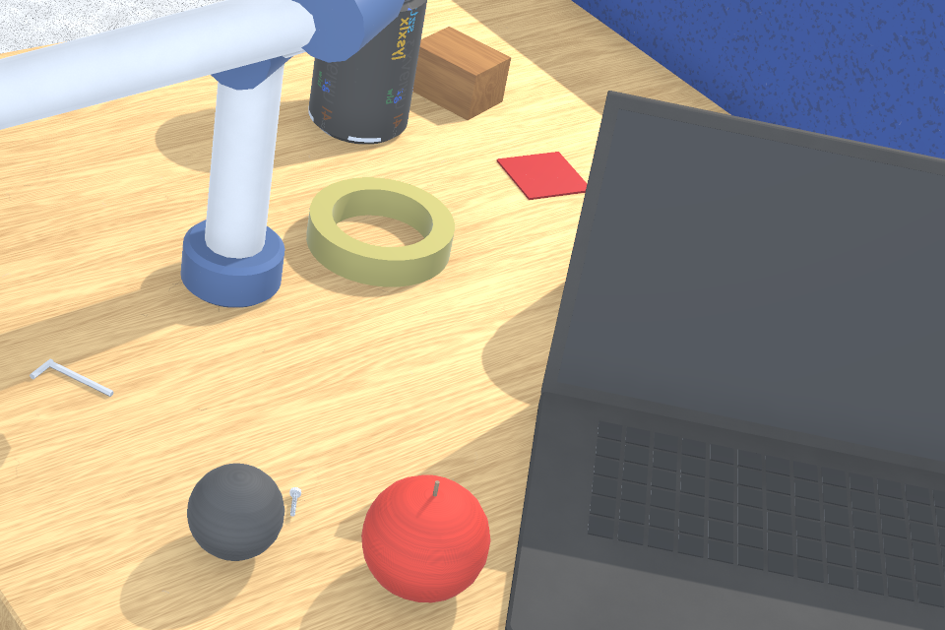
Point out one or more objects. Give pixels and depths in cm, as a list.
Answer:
- hex key [71,375]: 112.9 cm

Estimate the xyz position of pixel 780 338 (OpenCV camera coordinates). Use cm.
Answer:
(20.4, 1.5, 115.3)

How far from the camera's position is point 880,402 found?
116.4 centimetres

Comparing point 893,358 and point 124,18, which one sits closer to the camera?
point 893,358

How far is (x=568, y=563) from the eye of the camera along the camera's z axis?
3.446ft

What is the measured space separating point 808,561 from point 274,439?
1.138ft

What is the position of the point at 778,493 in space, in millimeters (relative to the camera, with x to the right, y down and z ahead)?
(200, 117, 1134)

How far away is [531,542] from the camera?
106.0cm

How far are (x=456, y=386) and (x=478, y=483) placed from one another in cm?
9.7

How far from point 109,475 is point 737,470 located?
1.332 ft

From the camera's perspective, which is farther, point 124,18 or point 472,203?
point 124,18

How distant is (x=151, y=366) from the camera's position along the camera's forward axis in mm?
1153

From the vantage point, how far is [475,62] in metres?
1.470

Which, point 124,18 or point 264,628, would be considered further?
point 124,18

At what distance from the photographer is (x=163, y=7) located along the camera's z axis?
119.50 inches

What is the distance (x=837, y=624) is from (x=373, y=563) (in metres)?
0.284

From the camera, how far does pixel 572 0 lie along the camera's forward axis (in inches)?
66.71

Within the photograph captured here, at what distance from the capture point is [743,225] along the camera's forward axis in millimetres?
1128
